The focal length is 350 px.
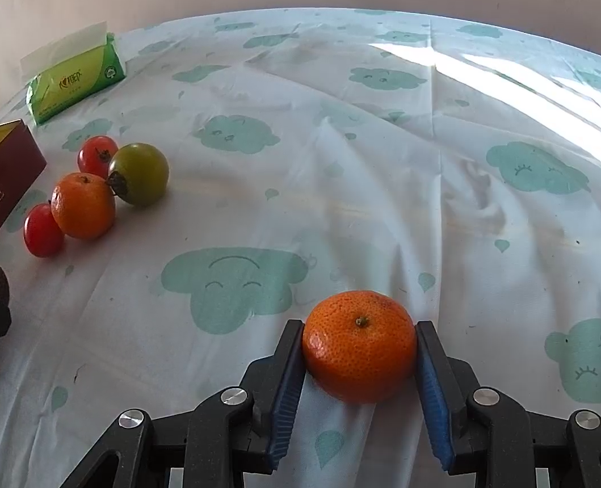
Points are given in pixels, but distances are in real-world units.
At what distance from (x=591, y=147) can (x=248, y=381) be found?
0.27 meters

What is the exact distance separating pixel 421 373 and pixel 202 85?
0.984 feet

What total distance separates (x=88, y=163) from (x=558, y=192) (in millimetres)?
296

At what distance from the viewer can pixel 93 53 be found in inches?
12.45

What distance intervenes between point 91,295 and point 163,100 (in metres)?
0.21

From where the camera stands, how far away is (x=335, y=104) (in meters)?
0.24

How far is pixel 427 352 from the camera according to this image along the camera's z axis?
0.312ft

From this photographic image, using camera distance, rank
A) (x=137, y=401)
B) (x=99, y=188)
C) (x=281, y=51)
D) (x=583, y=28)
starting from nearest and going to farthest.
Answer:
1. (x=137, y=401)
2. (x=99, y=188)
3. (x=281, y=51)
4. (x=583, y=28)

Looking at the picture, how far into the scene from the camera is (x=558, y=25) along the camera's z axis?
45.6cm

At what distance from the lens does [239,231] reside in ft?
0.56

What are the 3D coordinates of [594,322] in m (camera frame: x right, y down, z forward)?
(0.125, 0.036, 0.109)

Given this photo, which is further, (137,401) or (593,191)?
(593,191)

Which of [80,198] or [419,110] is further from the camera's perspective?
[419,110]

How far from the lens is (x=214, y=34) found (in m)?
0.42

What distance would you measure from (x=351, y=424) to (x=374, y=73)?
10.61 inches

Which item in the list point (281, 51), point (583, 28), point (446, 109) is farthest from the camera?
point (583, 28)

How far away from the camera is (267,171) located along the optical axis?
19.7 centimetres

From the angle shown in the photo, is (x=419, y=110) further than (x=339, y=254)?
Yes

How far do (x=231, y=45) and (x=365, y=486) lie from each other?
43.3 centimetres

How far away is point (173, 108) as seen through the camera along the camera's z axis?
0.27m

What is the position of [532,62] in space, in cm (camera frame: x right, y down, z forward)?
(25.3, -20.9, 29.0)

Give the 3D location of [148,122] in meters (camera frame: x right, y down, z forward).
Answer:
(-0.131, -0.100, 0.262)

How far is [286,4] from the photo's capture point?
647 millimetres
